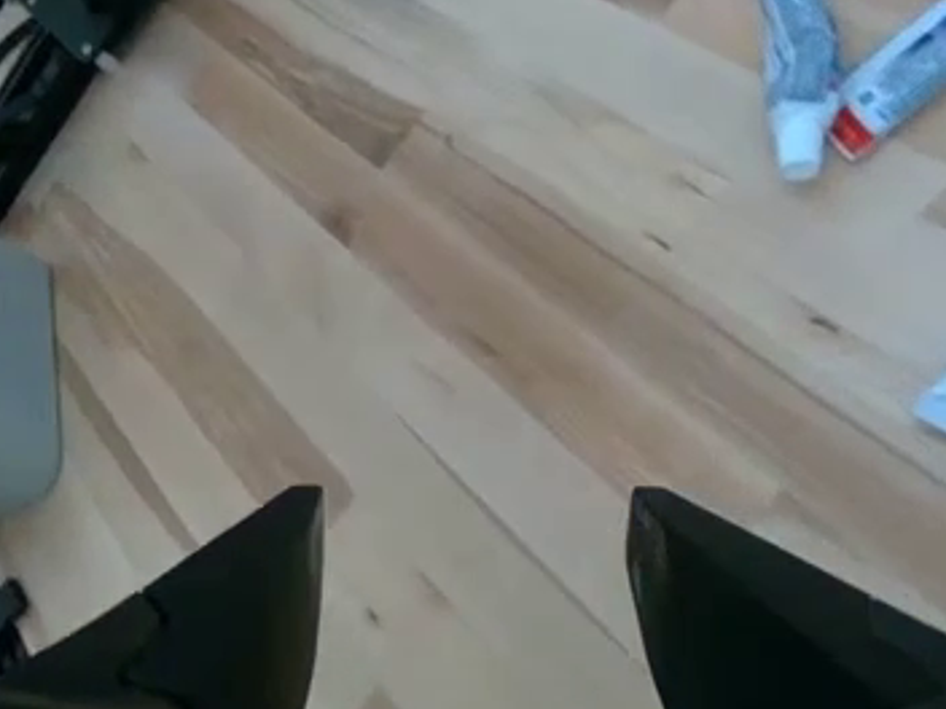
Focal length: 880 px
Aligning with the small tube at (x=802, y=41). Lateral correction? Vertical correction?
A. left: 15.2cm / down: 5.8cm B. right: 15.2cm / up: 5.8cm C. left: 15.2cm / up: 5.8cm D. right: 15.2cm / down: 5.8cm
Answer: B
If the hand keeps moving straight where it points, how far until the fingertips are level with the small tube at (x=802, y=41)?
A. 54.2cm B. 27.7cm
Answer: B
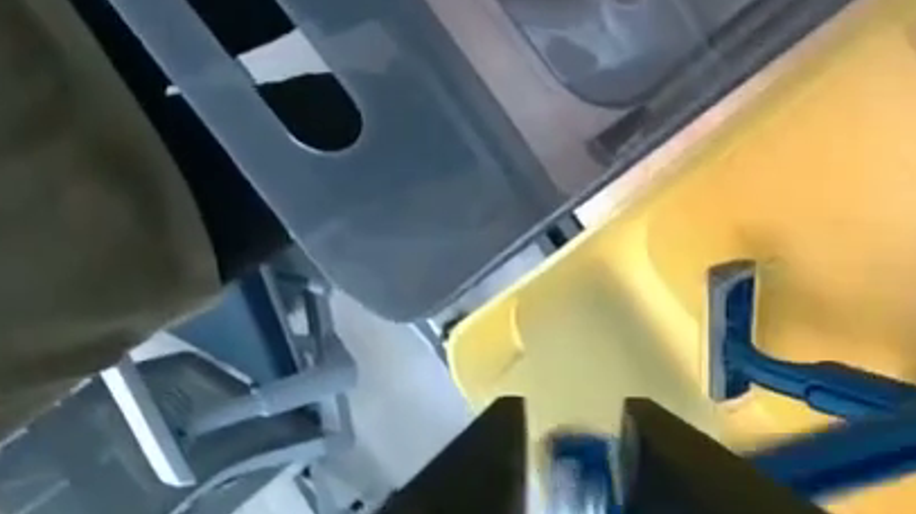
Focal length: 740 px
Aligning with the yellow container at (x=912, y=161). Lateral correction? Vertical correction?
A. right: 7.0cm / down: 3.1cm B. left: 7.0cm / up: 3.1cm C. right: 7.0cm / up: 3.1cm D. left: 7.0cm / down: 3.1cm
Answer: C
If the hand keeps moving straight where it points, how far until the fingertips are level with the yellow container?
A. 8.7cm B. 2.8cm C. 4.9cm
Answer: C
